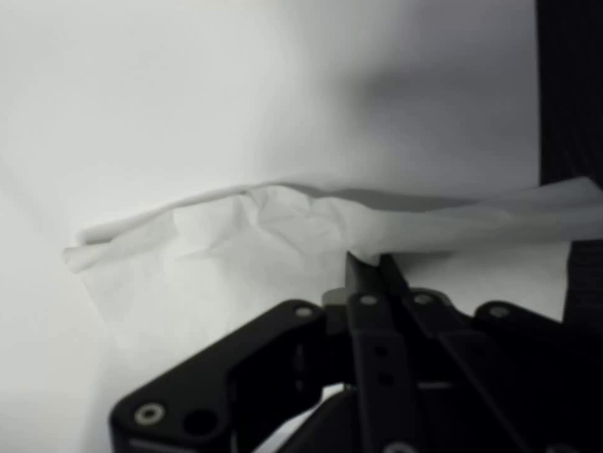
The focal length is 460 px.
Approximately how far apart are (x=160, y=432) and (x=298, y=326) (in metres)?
0.042

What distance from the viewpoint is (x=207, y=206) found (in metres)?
0.166

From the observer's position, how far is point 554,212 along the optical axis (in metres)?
0.157

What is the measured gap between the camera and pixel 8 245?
18.2 cm

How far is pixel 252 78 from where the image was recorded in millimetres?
147

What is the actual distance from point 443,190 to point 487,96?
3.4 cm

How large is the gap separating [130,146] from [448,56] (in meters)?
0.109

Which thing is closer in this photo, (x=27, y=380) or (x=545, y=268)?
(x=545, y=268)

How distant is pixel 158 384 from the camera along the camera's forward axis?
0.092m

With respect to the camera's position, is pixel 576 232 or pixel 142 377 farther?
pixel 142 377

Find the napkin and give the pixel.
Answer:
(254, 258)

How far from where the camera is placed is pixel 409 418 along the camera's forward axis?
77 mm

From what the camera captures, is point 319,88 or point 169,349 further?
point 169,349

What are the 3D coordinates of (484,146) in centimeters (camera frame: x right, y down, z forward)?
(6.0, -2.6, 15.5)

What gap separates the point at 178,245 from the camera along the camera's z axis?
17.5cm

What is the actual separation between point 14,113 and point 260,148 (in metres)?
0.086

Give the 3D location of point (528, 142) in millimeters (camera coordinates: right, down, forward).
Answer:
(74, -27, 153)

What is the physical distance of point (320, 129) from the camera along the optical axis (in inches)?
6.08
